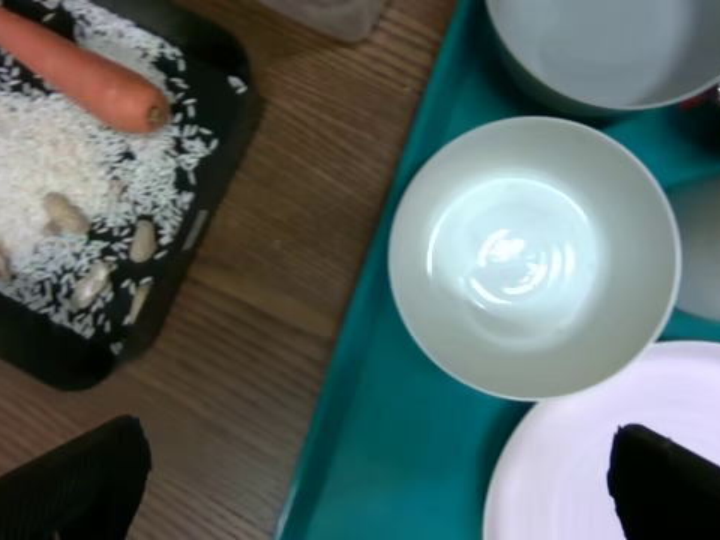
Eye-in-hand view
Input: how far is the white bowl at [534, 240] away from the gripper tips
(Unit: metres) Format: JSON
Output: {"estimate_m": 0.173}
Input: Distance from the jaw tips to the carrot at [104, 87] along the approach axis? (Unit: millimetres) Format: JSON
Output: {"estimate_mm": 180}
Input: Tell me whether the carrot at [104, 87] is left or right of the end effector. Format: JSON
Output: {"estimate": "left"}
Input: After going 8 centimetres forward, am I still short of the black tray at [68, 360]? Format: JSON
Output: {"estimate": true}
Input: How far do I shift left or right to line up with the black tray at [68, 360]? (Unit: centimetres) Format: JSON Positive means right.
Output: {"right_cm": -16.1}
